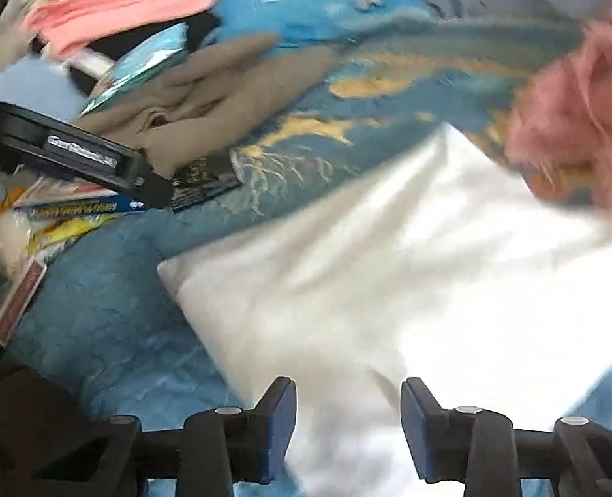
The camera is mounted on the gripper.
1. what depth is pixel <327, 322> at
roughly 20.8 cm
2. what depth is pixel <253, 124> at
roughly 50.2 cm
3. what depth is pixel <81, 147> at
roughly 22.9 cm
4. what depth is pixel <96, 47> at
roughly 59.9 cm
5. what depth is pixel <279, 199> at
roughly 37.6 cm
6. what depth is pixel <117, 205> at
roughly 44.2 cm
